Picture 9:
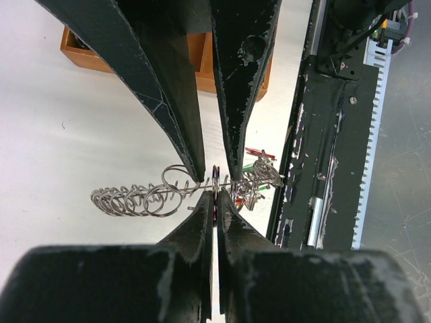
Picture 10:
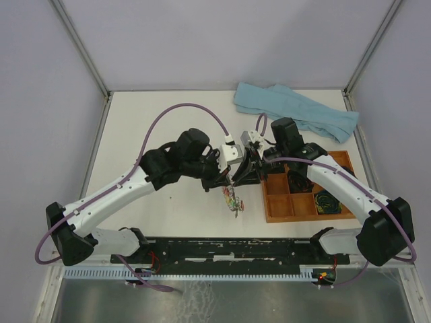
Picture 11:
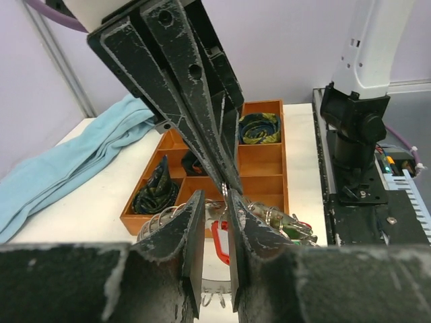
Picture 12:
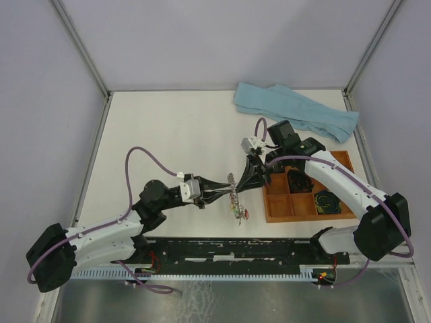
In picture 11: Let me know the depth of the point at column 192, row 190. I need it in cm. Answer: 46.8
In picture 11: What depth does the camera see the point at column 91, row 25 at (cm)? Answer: 14.4
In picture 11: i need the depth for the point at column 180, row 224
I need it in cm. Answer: 9.5
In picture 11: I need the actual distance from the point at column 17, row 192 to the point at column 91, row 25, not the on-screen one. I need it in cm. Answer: 54.6
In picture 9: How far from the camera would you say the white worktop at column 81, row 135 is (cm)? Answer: 35.5
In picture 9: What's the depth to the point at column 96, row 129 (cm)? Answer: 35.8
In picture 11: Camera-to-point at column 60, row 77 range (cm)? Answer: 79.4
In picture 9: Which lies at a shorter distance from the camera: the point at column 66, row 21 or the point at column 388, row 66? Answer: point at column 66, row 21
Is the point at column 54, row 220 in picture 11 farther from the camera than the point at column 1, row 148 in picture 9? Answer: yes
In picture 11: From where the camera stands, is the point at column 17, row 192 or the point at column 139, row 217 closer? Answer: point at column 139, row 217
